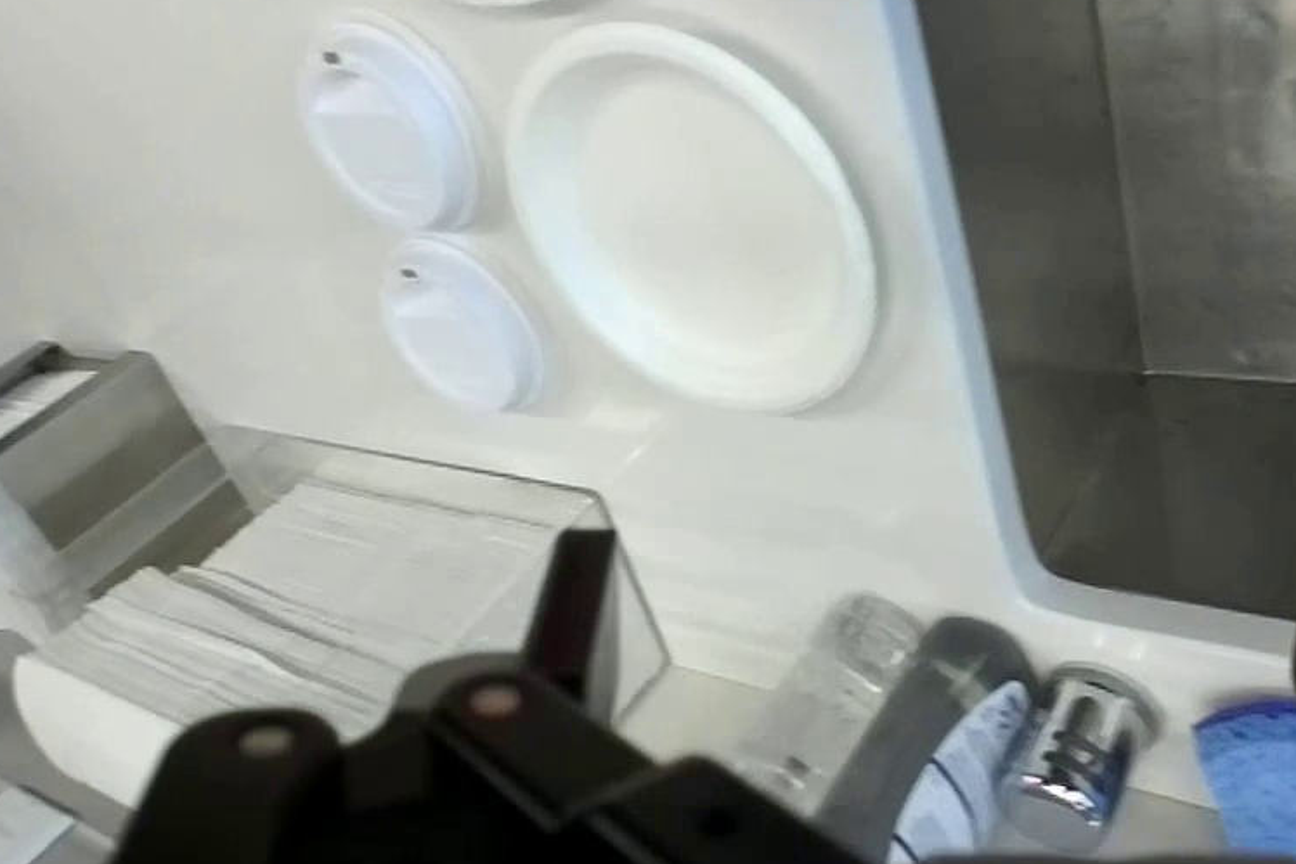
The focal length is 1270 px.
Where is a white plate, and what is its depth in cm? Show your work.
Position in the image: (690, 213)
Edge pixels: (537, 61), (852, 376)
Apparent size = sqrt((852 - 537)^2 + (376 - 61)^2) = 445 px
True size: about 15.2 cm
Distance = focal length * true size / apparent size = 1270 * 15.2 / 445 = 43.4 cm
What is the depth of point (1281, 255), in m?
0.525
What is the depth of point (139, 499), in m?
0.773
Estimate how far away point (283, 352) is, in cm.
68.3
